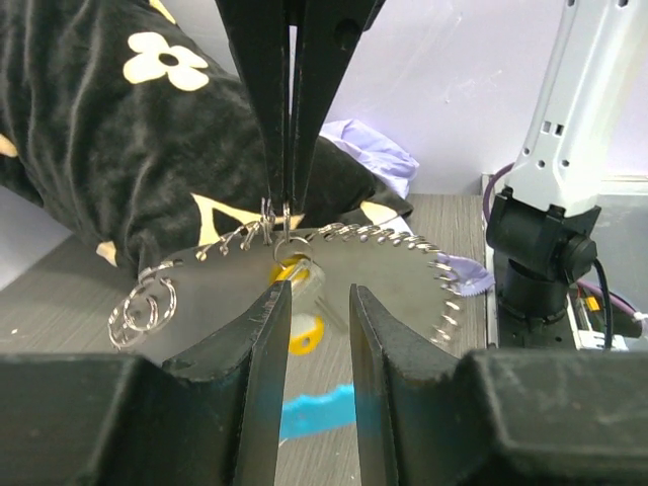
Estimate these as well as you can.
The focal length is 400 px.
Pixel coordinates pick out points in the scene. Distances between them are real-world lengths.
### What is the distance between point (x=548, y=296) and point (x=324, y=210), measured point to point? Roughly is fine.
around 271 mm

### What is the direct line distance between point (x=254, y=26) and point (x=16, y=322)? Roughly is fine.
around 620 mm

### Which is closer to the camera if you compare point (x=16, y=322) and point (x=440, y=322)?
point (x=440, y=322)

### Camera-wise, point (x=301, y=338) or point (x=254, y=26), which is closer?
point (x=254, y=26)

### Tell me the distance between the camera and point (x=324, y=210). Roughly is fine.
around 514 mm

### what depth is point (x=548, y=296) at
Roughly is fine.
around 394 mm

